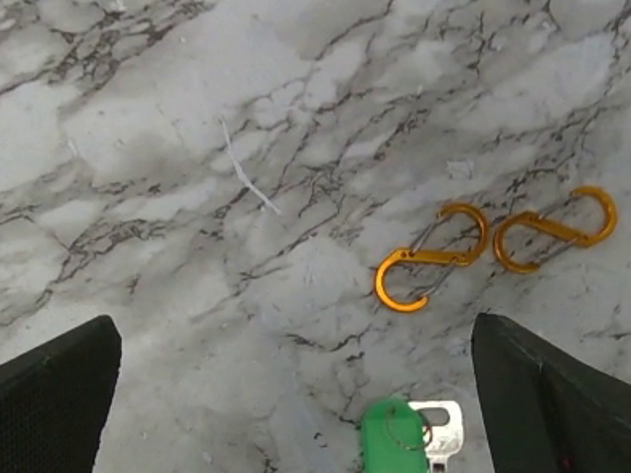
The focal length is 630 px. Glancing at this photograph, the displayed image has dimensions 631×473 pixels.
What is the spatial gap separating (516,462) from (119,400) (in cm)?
15.2

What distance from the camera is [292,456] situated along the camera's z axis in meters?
0.222

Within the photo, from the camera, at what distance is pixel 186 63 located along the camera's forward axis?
245 mm

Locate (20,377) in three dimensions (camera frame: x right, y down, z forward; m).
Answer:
(-0.048, 0.023, 0.101)

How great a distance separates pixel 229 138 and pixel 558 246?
13.3cm

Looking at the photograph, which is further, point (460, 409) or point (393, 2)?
point (393, 2)

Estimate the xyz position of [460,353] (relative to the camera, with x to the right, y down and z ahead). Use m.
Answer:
(0.054, 0.044, 0.232)

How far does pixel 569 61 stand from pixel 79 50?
195 mm

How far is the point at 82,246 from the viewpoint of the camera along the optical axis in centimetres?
23.0

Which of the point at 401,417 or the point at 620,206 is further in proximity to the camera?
the point at 620,206

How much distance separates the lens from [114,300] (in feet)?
0.747

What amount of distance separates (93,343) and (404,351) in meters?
0.129

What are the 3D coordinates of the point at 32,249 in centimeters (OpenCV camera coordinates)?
(-10.3, 0.5, 22.9)

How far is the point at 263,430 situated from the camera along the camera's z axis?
22.3 cm

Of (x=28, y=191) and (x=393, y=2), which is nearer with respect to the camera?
(x=28, y=191)

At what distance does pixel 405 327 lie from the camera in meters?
0.232

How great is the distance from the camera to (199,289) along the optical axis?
0.230m

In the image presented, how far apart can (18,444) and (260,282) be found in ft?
0.450

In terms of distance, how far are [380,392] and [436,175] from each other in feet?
0.278

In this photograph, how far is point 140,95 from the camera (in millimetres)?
241

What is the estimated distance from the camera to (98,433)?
0.436 feet
